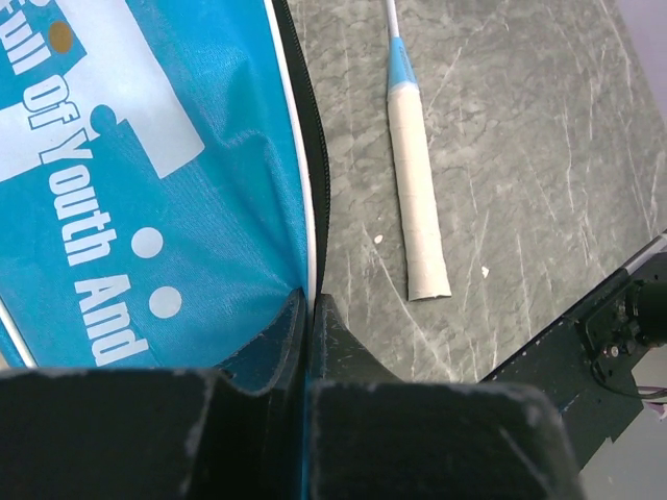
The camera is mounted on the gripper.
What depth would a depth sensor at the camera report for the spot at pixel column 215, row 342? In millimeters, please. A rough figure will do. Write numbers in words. one hundred fifty-five millimetres
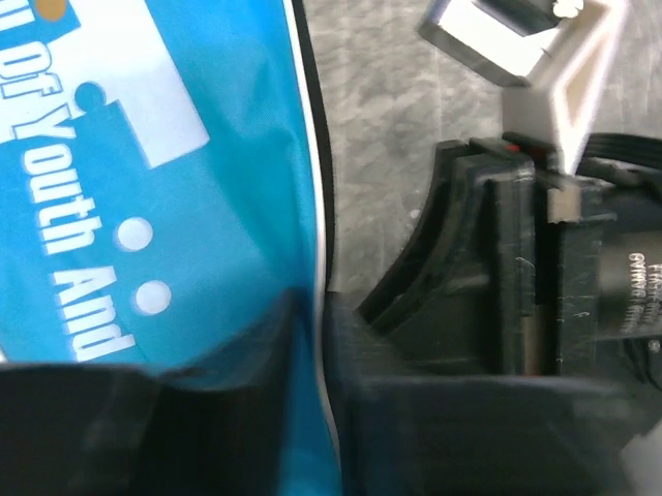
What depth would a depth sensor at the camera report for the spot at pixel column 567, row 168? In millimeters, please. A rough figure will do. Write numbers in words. one hundred seventeen millimetres
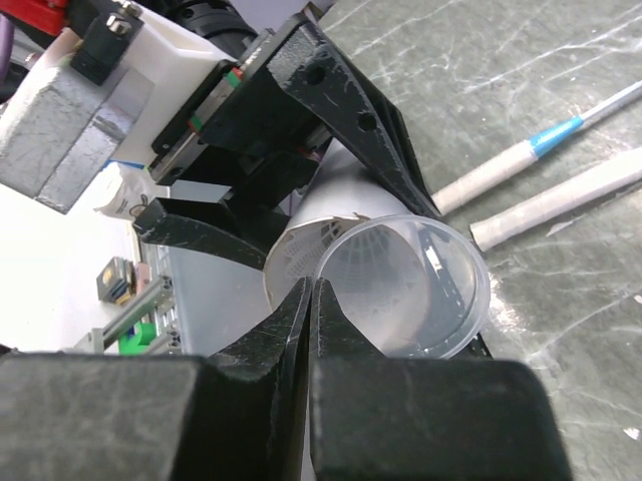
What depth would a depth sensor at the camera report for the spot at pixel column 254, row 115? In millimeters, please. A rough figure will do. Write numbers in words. one hundred sixty-two millimetres
